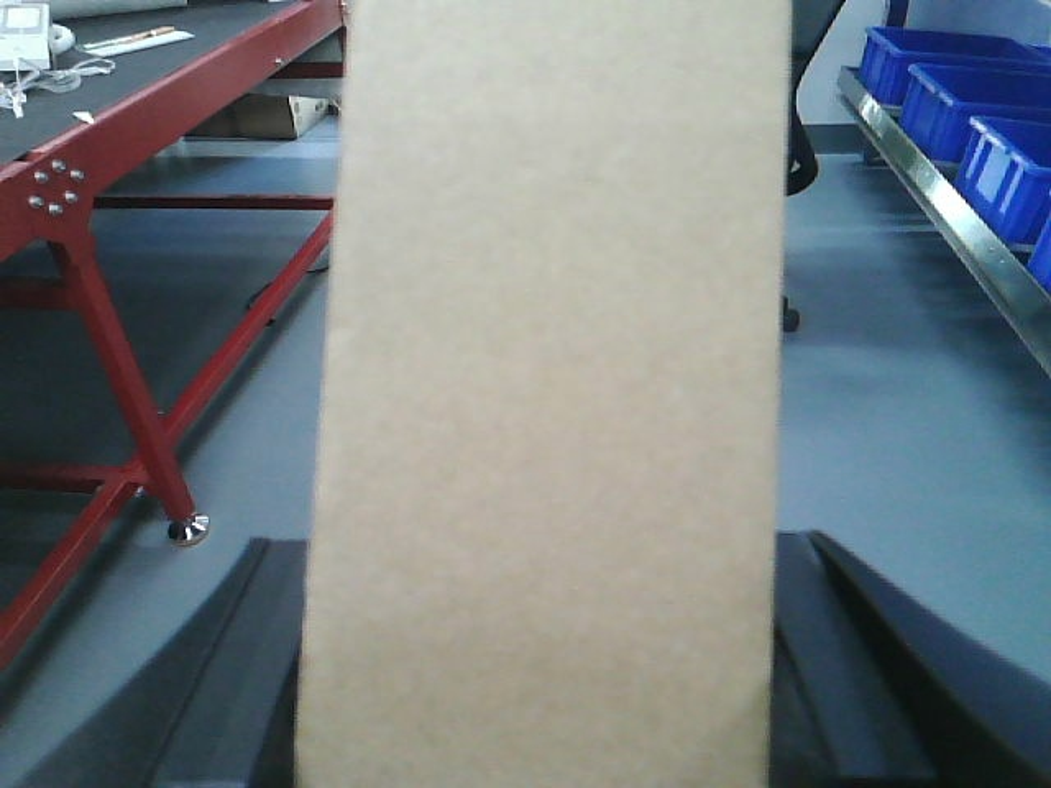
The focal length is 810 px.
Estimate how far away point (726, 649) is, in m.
0.08
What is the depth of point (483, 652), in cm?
8.0
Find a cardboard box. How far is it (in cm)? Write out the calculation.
Location: (552, 378)
Edge pixels: (322, 386), (777, 401)
Span in the image = √((777 − 322)² + (401 − 386)²) = 455 px
True span ≈ 4.6 cm
Depth = focal length × true span ÷ span in the image = 810 × 4.6 ÷ 455 = 8.2 cm
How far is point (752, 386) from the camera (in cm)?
8.1
